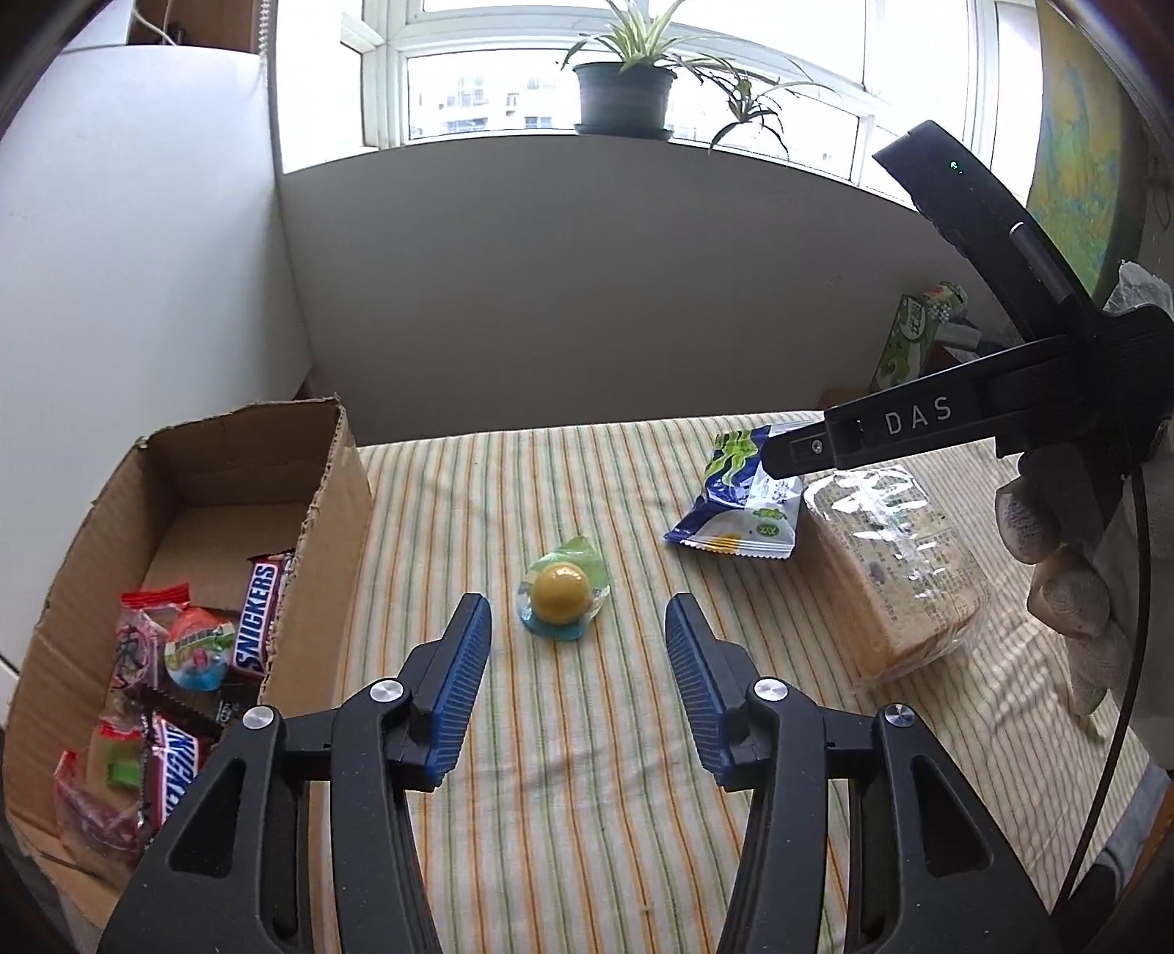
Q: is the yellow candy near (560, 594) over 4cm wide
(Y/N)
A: N
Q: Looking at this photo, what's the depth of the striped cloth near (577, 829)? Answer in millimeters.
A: 126mm
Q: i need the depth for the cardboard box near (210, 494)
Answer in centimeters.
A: 21.5cm
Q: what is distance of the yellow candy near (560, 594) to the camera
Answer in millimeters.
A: 183mm
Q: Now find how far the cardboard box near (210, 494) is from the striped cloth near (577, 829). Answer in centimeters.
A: 27.4cm
